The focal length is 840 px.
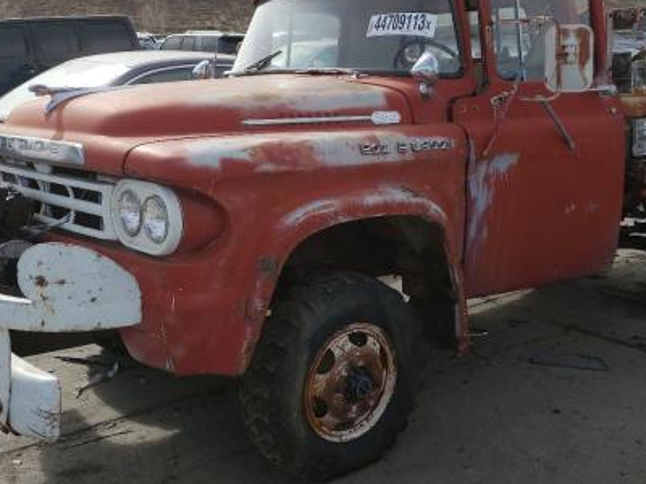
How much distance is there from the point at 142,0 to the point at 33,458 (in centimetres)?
4380

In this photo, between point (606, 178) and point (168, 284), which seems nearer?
point (168, 284)

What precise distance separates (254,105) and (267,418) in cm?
122

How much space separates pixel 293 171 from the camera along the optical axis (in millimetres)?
3056

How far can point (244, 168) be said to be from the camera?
9.59 ft

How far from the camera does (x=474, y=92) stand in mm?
3873

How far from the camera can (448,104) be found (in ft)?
12.4

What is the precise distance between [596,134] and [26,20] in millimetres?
8758

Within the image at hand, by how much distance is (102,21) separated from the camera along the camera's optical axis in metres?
11.2

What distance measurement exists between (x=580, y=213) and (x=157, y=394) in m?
2.43

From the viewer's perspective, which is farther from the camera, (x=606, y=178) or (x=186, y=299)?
(x=606, y=178)

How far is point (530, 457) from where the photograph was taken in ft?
12.1

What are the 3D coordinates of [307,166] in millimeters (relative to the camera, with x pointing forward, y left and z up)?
(3087, 56, 278)

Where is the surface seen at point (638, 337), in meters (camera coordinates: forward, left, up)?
(5.16, -1.96, -0.60)

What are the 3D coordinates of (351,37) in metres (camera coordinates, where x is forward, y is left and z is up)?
(4.07, -0.14, 1.00)

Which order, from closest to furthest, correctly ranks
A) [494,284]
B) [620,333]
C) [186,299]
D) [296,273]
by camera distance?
1. [186,299]
2. [296,273]
3. [494,284]
4. [620,333]

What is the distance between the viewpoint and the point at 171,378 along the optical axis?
4.65 m

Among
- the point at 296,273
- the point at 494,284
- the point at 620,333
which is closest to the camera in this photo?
the point at 296,273

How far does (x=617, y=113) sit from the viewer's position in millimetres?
4600

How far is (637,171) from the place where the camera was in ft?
16.1

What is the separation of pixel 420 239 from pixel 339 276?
48 cm

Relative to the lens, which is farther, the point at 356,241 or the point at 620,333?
the point at 620,333

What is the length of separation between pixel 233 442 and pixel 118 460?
507 mm
